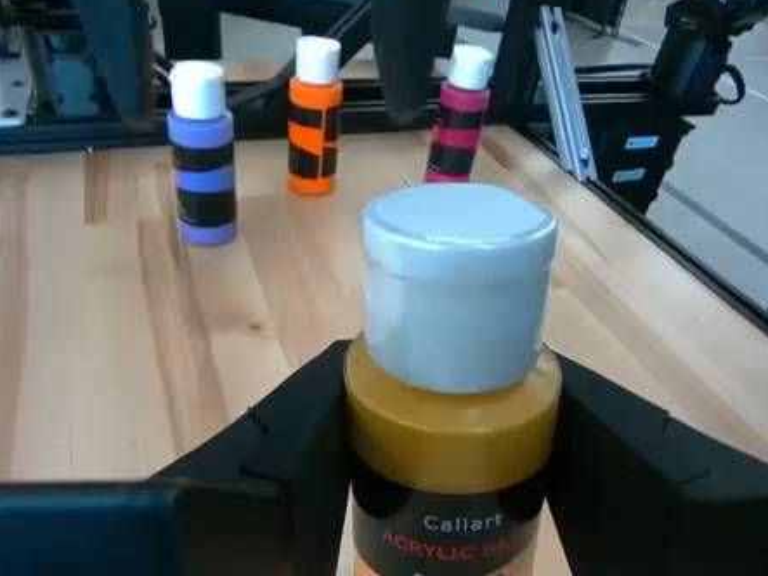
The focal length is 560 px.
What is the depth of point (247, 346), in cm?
27.1
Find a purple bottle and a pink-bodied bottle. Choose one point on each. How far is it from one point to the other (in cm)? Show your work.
Purple bottle: at (201, 124), depth ≈ 28.8 cm
Pink-bodied bottle: at (463, 98), depth ≈ 37.5 cm
Gap in the image plane ≈ 15.1 cm
Depth gap = 37.5 − 28.8 = 8.7 cm
Distance = √(gap in the image plane² + depth gap²) = √(15.1² + 8.7²) = 17.4 cm
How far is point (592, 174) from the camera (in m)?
0.464
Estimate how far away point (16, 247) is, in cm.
30.5
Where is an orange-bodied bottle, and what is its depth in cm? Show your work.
Location: (312, 87)
Edge pixels: (311, 195), (318, 37)
Span in pixels = √((318 − 311)² + (195 − 37)²) = 158 px
True span ≈ 10.0 cm
Distance from the camera = focal length × true span / span in pixels = 560 × 10.0 / 158 = 35.4 cm
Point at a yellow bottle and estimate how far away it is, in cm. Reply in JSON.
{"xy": [451, 370], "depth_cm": 7.5}
